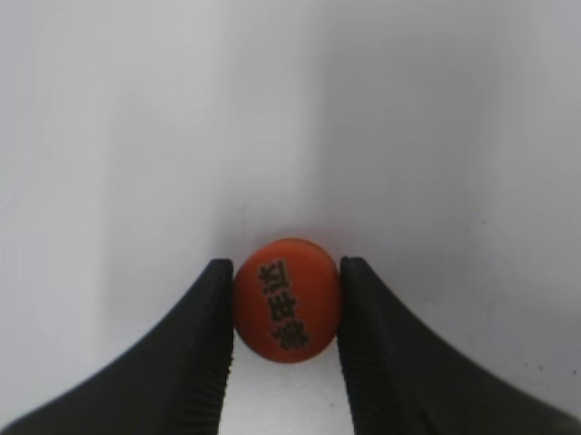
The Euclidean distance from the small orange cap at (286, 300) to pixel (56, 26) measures 4.3 in.
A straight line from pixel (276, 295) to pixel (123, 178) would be 2.4 in long.
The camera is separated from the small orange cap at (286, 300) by 4.3 in.
